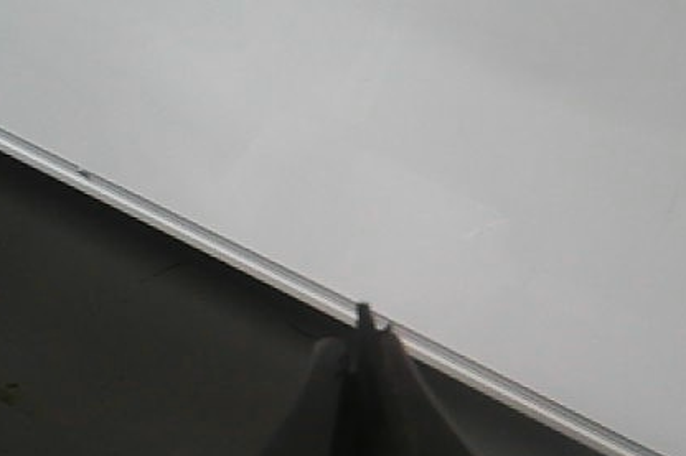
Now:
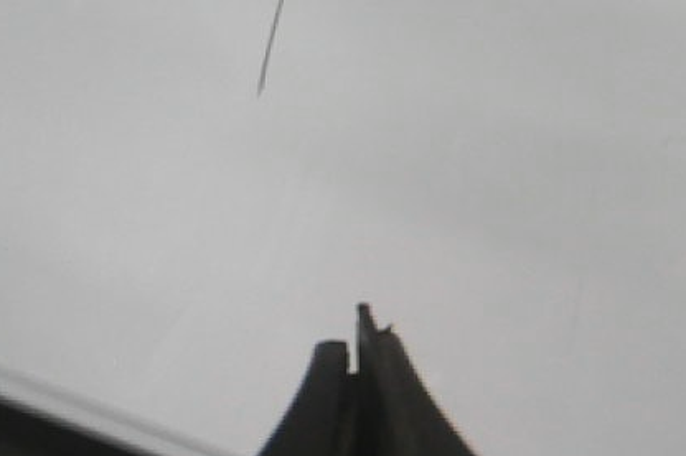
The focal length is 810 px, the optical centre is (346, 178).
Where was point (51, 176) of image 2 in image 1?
[149, 4]
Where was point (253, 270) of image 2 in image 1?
[338, 122]
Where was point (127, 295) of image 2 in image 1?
[215, 129]
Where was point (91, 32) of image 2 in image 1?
out of view
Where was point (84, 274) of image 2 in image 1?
[176, 104]
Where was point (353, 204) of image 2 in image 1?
[447, 71]
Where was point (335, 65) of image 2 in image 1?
out of view
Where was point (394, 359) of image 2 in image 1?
on the gripper
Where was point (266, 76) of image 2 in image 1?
out of view
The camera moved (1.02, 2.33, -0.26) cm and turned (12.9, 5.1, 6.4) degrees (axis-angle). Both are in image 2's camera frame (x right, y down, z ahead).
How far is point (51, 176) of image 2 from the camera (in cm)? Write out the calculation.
Same point in image 1: (149, 4)
Lens distortion: small
Without the rotation = (149, 4) rotated by (-12.9, -5.1, -6.4) degrees = (67, 214)
Parallax in y = 214 - 176 = 38 px
Pixels from centre = 214 - 178 = 36 px
Depth = (focal length · move down - pixels from centre · move ahead) / parallax = (810 · 2.33 - 36 · (-0.26)) / 38 = (1887.3 - (-9.36)) / 38 = 1896.66 / 38 = 49.9 cm
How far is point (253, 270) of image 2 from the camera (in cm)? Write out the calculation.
Same point in image 1: (338, 122)
Lens distortion: small
Without the rotation = (338, 122) rotated by (-12.9, -5.1, -6.4) degrees = (269, 311)
Parallax in y = 311 - 270 = 41 px
Pixels from centre = 311 - 178 = 133 px
Depth = (focal length · move down - pixels from centre · move ahead) / parallax = (810 · 2.33 - 133 · (-0.26)) / 41 = (1887.3 - (-34.58)) / 41 = 1921.88 / 41 = 46.9 cm
